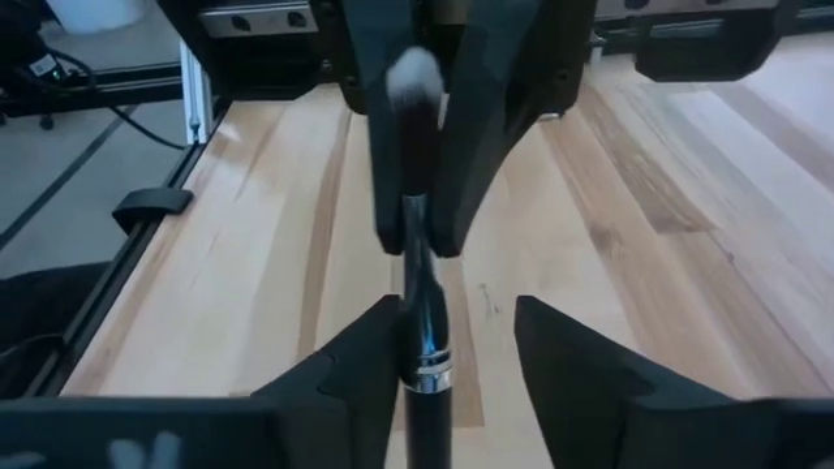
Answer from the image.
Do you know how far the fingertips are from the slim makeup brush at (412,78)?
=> 57mm in a straight line.
